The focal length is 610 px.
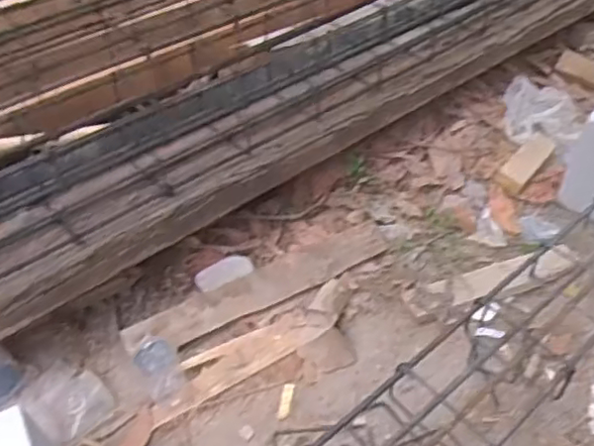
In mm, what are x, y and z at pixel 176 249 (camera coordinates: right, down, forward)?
(-212, 46, 1079)

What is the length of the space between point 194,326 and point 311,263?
0.225 meters

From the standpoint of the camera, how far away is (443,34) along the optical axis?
3.924ft

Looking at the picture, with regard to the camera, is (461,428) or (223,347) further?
(223,347)

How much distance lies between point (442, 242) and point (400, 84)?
29.9cm

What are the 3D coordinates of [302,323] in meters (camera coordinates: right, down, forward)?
(0.009, 0.161, 0.981)

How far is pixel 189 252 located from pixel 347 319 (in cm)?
30.2

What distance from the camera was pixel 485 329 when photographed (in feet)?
3.150

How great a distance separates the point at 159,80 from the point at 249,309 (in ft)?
1.302

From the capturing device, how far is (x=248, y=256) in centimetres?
104.6

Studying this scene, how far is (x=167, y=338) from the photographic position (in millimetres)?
951

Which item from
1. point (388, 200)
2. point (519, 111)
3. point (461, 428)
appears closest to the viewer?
point (461, 428)

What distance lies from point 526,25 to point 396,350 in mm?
793

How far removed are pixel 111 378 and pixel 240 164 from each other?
0.384 m

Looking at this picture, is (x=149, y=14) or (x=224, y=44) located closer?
(x=149, y=14)

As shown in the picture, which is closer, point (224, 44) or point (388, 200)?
point (224, 44)

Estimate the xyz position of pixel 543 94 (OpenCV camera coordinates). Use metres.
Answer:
(0.535, -0.279, 1.333)

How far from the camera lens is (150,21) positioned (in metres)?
0.940

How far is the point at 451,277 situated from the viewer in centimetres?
101.9

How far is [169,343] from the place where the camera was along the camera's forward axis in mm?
946

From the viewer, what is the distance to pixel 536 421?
853 mm

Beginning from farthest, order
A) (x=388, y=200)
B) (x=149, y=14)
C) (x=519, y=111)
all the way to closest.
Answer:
(x=519, y=111)
(x=388, y=200)
(x=149, y=14)

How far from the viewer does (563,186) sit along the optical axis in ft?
3.791
